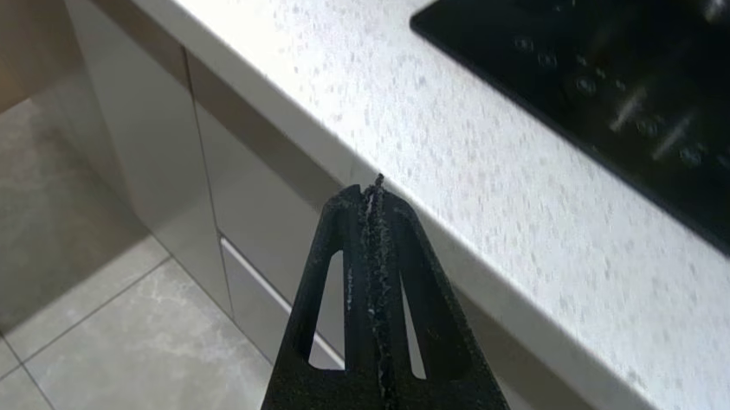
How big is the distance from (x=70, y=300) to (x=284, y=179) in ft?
2.898

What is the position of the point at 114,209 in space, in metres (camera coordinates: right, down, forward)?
(-0.587, 0.010, 1.246)

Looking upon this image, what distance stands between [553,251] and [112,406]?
98.3 cm

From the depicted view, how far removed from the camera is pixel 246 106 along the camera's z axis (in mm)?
435

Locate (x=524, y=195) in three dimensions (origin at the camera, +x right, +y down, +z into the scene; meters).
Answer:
(0.090, -0.005, 0.330)

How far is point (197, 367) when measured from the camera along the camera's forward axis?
107.2 cm

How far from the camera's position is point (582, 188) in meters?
0.338

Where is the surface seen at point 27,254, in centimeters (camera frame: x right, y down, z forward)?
(-74.8, 10.9, 115.2)

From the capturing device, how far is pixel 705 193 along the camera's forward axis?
341mm

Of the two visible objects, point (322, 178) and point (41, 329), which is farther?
point (41, 329)

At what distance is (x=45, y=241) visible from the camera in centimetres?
117.6

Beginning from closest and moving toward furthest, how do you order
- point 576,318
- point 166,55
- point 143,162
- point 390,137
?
point 576,318 < point 390,137 < point 166,55 < point 143,162

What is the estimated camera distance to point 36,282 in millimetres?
1121

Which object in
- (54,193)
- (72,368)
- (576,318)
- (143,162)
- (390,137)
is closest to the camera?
(576,318)

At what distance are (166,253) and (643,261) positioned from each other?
42.36 inches

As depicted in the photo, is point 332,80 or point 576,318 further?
point 332,80

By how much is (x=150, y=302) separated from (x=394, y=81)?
0.950 metres

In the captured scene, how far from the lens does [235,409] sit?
1.034m

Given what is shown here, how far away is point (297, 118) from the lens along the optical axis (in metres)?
0.347

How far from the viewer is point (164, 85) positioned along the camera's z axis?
553mm

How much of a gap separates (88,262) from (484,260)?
1.096 metres

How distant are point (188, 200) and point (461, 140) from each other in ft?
1.699

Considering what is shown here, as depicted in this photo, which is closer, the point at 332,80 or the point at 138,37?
the point at 332,80
